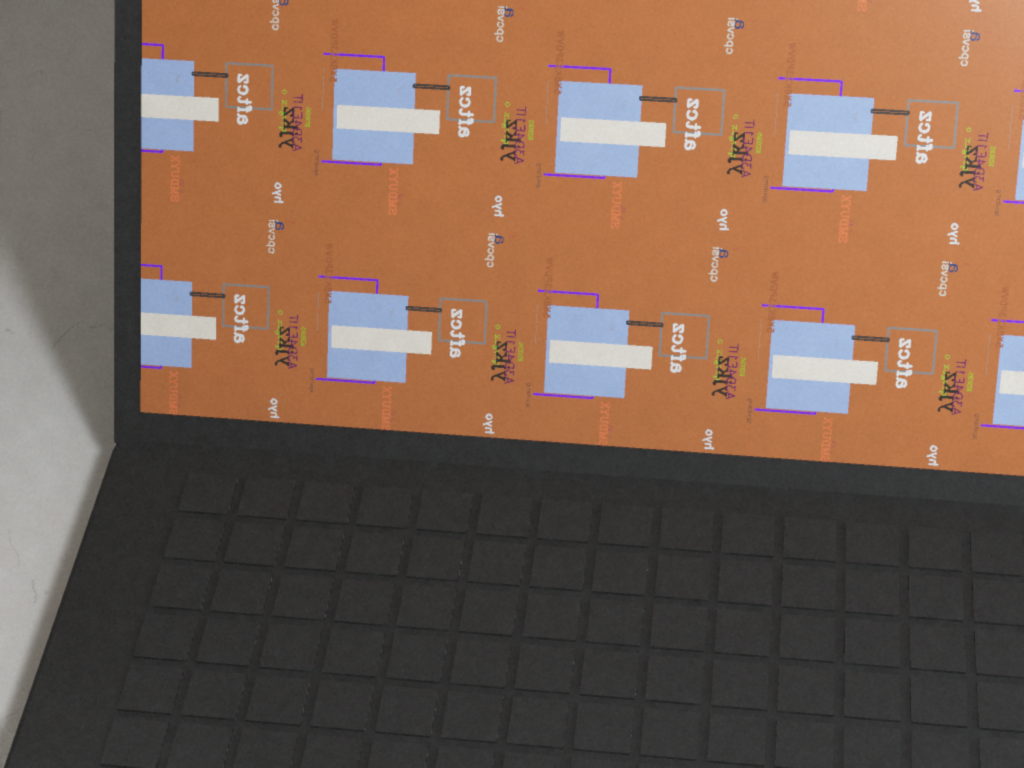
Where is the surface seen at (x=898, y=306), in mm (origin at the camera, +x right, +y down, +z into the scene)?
(119, -24, 633)

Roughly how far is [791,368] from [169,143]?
20.8 centimetres

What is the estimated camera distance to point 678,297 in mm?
641

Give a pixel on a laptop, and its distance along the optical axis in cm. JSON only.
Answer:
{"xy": [556, 390], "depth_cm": 65.2}

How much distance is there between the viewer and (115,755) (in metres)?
0.586

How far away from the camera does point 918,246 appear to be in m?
0.629

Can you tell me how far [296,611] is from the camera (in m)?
0.620

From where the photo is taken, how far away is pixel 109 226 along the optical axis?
2.507 ft

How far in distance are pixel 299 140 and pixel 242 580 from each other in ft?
0.452

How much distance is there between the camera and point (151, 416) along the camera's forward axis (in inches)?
26.37

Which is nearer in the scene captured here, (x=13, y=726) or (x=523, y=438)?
(x=13, y=726)

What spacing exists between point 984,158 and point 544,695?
0.683 feet

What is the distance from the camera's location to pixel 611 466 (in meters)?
0.656

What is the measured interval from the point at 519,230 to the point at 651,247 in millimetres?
41

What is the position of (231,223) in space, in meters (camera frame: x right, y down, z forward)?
(-0.089, -0.051, 0.652)

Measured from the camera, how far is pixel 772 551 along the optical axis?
24.87 inches
